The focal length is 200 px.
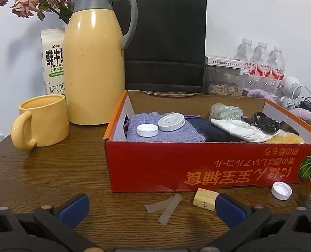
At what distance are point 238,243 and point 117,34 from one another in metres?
0.405

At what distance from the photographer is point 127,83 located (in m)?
0.531

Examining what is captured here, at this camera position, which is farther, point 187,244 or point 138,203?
point 138,203

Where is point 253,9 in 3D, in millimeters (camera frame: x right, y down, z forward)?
(328, -404, 530)

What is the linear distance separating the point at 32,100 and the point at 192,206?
357 millimetres

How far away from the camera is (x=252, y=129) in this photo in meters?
0.255

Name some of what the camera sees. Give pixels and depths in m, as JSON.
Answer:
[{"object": "worktop", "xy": [47, 181], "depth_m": 0.233}]

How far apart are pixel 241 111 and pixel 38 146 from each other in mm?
397

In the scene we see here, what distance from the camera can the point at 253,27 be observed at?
0.555 m

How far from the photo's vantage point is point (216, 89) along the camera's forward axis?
1.698 ft

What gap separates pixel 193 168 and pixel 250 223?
0.135m

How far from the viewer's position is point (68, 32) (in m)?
0.345

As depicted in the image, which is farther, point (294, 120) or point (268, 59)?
point (268, 59)

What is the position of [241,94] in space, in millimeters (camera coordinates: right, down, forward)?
(243, -93, 520)

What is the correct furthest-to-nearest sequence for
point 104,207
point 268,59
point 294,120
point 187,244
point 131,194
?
point 268,59
point 294,120
point 131,194
point 104,207
point 187,244

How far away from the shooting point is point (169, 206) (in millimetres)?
202

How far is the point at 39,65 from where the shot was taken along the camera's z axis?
23.77 inches

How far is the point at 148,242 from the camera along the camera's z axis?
15.9cm
